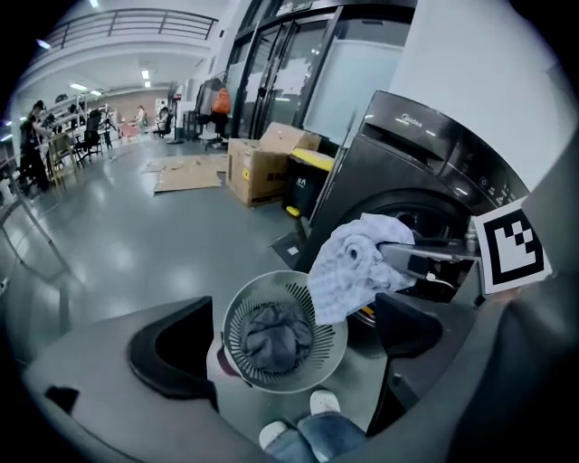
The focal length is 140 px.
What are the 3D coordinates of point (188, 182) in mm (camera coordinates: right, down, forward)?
(-1071, -496, 1164)

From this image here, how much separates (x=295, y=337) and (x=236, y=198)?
3.770 feet

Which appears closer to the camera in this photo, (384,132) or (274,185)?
(384,132)

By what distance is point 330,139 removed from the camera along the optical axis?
1.346 meters

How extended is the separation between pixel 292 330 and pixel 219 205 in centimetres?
102.6

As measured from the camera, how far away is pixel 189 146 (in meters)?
2.130

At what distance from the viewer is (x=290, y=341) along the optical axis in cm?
40.8

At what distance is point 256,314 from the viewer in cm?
47.8

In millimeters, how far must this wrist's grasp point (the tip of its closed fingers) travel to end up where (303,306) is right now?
495

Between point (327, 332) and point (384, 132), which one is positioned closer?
point (384, 132)

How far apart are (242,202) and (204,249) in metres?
0.579

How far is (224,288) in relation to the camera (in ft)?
1.944

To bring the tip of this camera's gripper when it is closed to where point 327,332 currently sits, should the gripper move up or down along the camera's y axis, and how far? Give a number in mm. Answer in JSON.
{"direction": "down", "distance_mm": 301}

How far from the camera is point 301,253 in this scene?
0.531m

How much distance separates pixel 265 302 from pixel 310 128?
179.9 centimetres

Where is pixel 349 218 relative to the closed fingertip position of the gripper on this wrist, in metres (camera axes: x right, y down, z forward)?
(0.148, -0.087, 0.252)

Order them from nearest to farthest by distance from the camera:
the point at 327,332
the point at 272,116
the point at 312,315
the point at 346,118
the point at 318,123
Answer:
the point at 327,332
the point at 312,315
the point at 346,118
the point at 318,123
the point at 272,116

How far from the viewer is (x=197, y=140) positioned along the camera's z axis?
2600 mm

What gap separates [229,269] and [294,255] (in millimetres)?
409

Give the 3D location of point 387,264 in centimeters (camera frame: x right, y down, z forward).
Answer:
(11.7, 4.2, 14.7)

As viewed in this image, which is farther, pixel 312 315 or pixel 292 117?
pixel 292 117

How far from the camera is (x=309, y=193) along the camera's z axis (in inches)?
39.53

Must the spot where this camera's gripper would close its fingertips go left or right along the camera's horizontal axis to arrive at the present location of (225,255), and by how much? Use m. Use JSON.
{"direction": "left", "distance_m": 0.391}

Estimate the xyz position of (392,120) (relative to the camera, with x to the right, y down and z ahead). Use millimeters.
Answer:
(211, -234, 206)

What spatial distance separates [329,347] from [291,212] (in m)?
1.012

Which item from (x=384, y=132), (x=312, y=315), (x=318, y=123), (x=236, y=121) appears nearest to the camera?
(x=384, y=132)

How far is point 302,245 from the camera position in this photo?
866 millimetres
